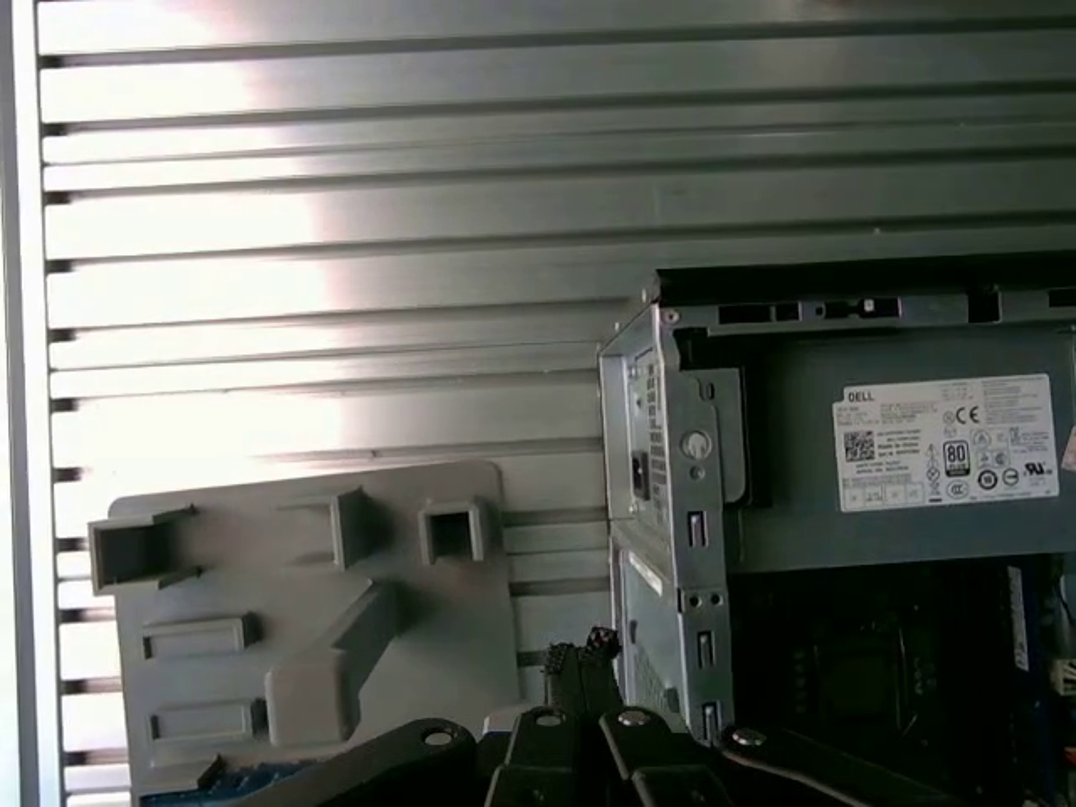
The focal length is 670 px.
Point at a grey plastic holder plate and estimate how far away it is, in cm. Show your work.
Location: (274, 601)
Edge pixels: (121, 648), (509, 593)
Span in the image = √((509 - 121)² + (648 - 593)²) = 392 px
True span ≈ 21.7 cm
Distance = focal length · true span / span in the image = 670 · 21.7 / 392 = 37.1 cm
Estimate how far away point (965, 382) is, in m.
0.228
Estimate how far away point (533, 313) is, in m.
0.384
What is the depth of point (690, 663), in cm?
20.8
